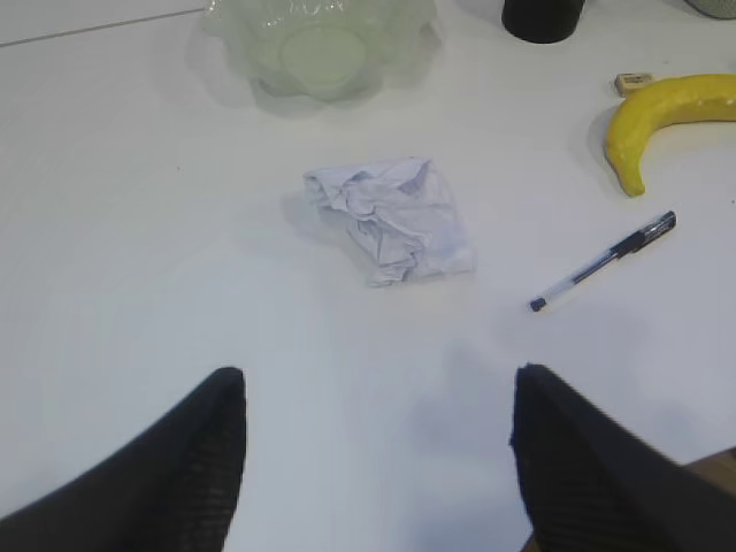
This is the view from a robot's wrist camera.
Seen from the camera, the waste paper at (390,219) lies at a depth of forty centimetres.
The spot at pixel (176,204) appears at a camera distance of forty-eight centimetres.
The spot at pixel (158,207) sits forty-eight centimetres from the camera.
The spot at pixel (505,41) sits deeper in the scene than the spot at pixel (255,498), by twenty-four centimetres.
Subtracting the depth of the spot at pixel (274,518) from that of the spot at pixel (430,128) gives eighteen centimetres.
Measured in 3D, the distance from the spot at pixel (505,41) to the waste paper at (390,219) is thirty centimetres.
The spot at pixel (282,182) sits forty-nine centimetres from the camera.
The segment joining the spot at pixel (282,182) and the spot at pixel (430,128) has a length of fifteen centimetres.
